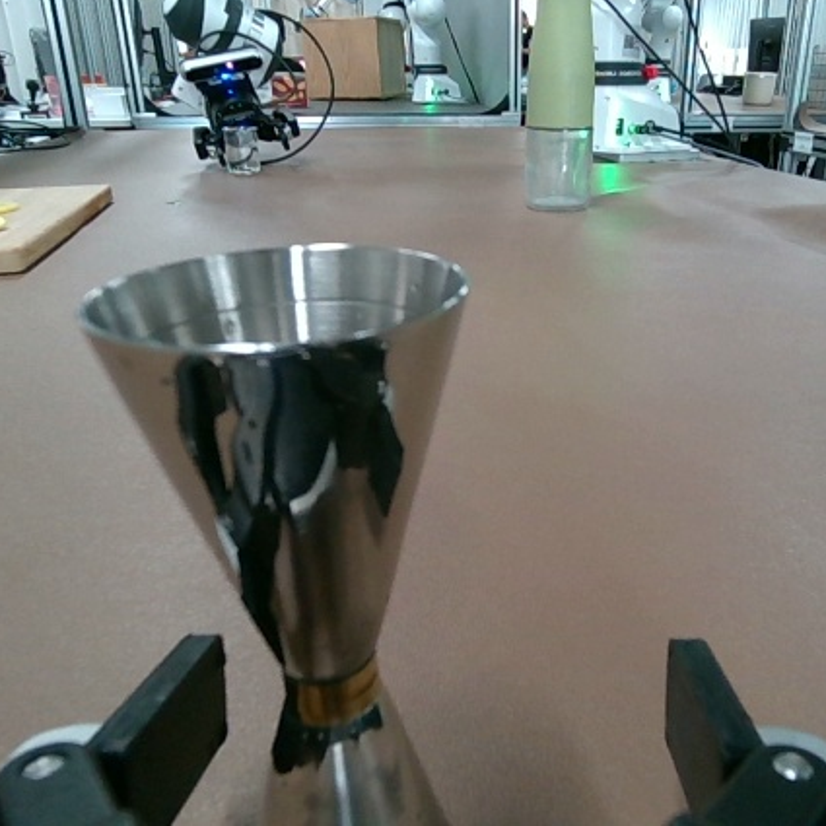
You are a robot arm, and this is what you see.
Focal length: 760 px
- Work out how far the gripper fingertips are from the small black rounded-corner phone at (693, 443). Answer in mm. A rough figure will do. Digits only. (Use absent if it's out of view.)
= absent
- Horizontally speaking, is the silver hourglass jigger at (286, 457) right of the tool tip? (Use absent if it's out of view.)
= no
